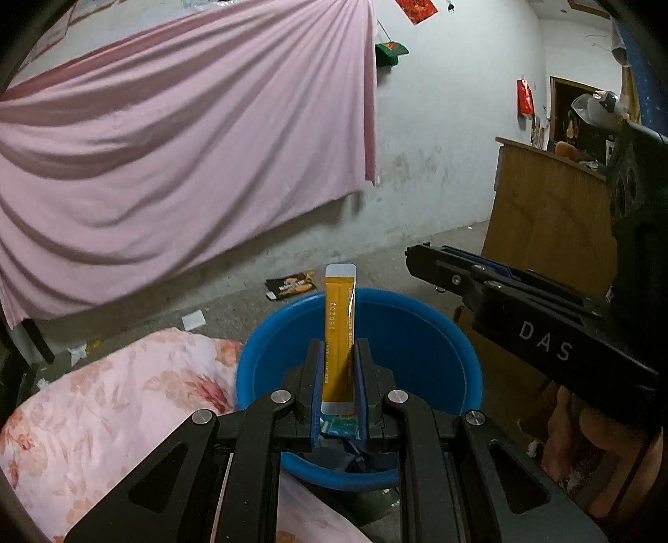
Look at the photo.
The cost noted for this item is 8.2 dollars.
Q1. Camera-wise, the blue basin at (x=418, y=330) or the spot at pixel (x=537, y=233), which is closer?
A1. Measured from the camera, the closer of the blue basin at (x=418, y=330) and the spot at pixel (x=537, y=233) is the blue basin at (x=418, y=330).

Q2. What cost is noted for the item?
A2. The noted cost is 8.2 dollars.

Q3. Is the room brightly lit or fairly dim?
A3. Fairly dim, with soft light.

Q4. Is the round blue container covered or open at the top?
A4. It is open at the top.

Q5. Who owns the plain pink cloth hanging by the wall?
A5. Can't tell from the photo.

